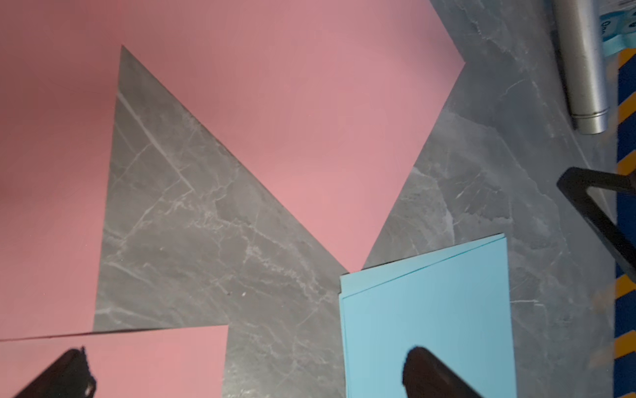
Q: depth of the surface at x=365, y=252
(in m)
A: 0.253 m.
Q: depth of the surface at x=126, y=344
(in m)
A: 0.151 m.
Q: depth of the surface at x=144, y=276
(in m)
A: 0.155 m.
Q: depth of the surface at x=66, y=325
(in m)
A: 0.134 m.
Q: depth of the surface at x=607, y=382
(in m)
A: 0.540 m.
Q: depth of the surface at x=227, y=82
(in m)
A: 0.180 m.
